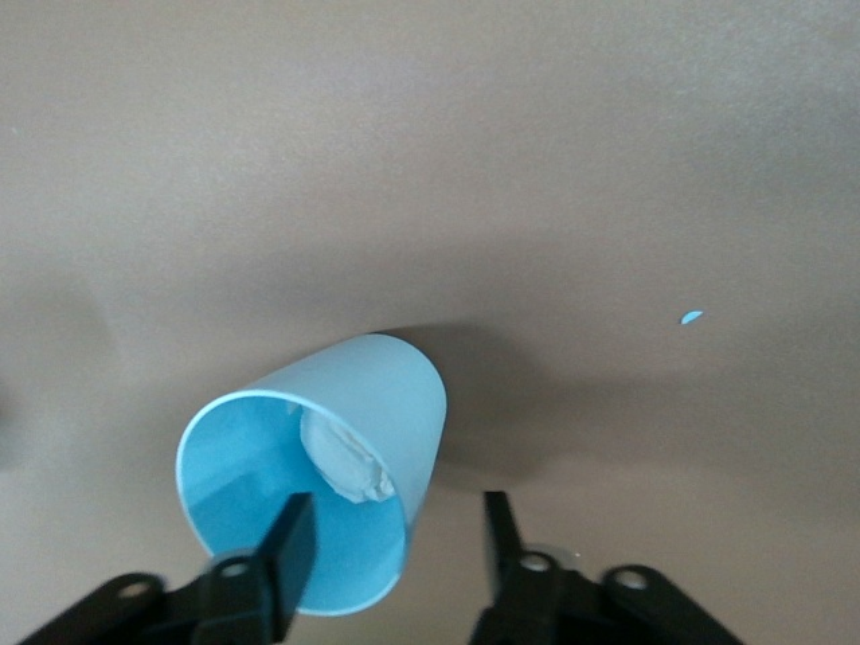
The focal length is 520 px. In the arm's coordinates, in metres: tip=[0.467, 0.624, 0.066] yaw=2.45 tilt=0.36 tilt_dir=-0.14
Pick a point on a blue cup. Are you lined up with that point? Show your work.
Blue cup: pixel (359, 406)
Where the gripper would land: (450, 424)
Offset right in the image ≈ -0.008 m
Offset up in the image ≈ 0.039 m
Image right, in the arm's axes = (cos(yaw), sin(yaw)) = (cos(2.45), sin(2.45)) = (-0.770, 0.638)
Image up, in the arm's axes = (-sin(yaw), cos(yaw)) = (-0.638, -0.770)
Move = offset right × image right + offset up × image up = -0.008 × (-0.770, 0.638) + 0.039 × (-0.638, -0.770) = (-0.019, -0.035) m
Goal = tip + move = (0.467, 0.624) + (-0.019, -0.035) = (0.448, 0.589) m
Distance to move = √((-0.019)² + (-0.035)²) = 0.040 m
Lined up (within 0.02 m)? 0.040 ≥ 0.02, so no
